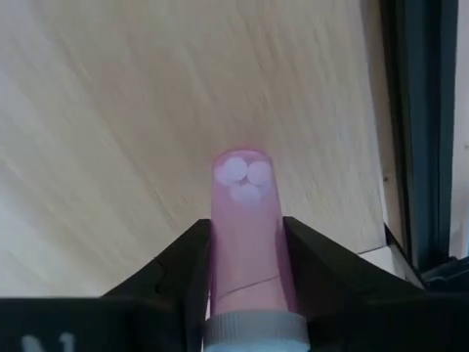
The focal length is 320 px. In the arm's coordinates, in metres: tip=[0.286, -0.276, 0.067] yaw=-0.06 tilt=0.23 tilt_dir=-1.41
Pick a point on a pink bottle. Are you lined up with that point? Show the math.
Pink bottle: at (255, 323)
Going straight down, the gripper lands at: (235, 187)
Error right in the picture ≈ -0.003 m
Error up in the picture ≈ 0.009 m, ignoring height (the point only appears below the landing spot because of the viewpoint)
Picture right, in the arm's axes = (cos(yaw), sin(yaw)) = (cos(-0.06), sin(-0.06)) = (0.998, -0.060)
Picture up, in the arm's axes = (-sin(yaw), cos(yaw)) = (0.060, 0.998)
Move = error right × picture right + error up × picture up = -0.003 × (0.998, -0.060) + 0.009 × (0.060, 0.998) = (-0.002, 0.009) m
Target = tip + move = (0.286, -0.276) + (-0.002, 0.009) = (0.284, -0.267) m
Distance to move = √((-0.002)² + 0.009²) = 0.009 m
Lined up (within 0.02 m)? 0.009 < 0.02, so yes
